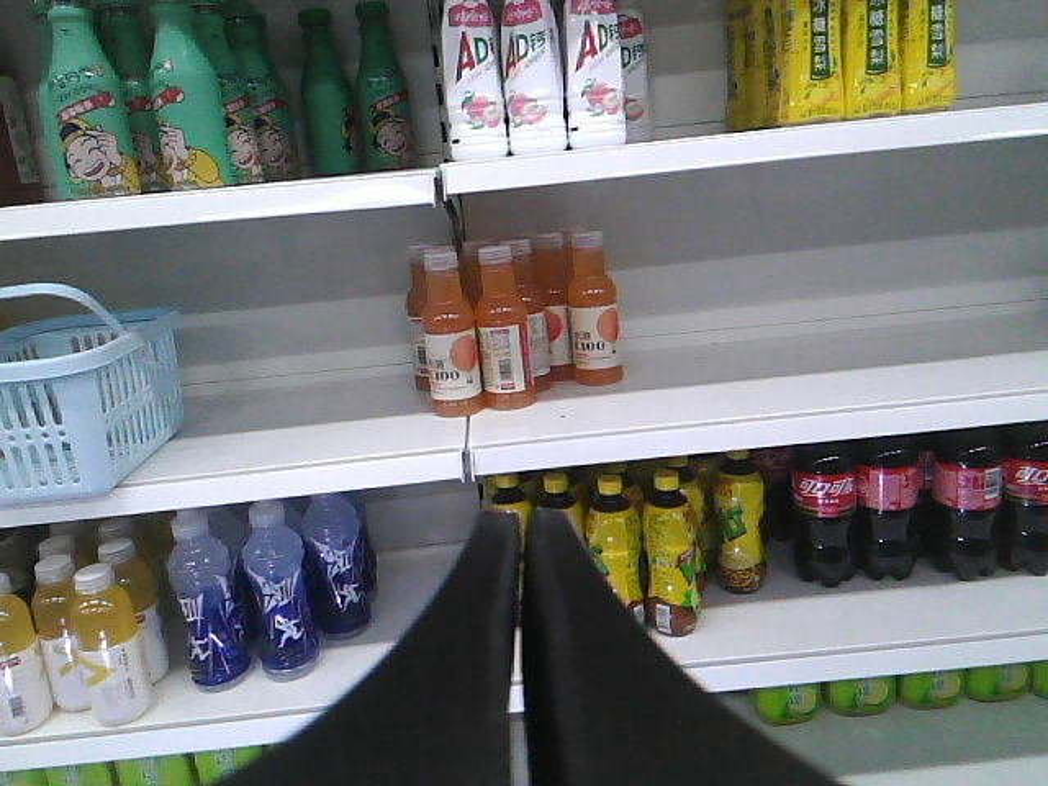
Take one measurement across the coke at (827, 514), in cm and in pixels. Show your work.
Actual size: about 6.8 cm
Edges: (795, 514), (850, 514)
Apparent size = 850 - 795 = 55 px
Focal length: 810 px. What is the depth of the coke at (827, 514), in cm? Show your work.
Depth = focal length * actual size / apparent size = 810 * 6.8 / 55 = 100.1 cm
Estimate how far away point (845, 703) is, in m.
1.189
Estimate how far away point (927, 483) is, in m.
1.076
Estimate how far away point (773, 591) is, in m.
1.078
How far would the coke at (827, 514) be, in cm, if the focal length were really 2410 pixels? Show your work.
Depth = focal length * actual size / apparent size = 2410 * 6.8 / 55 = 298.0 cm
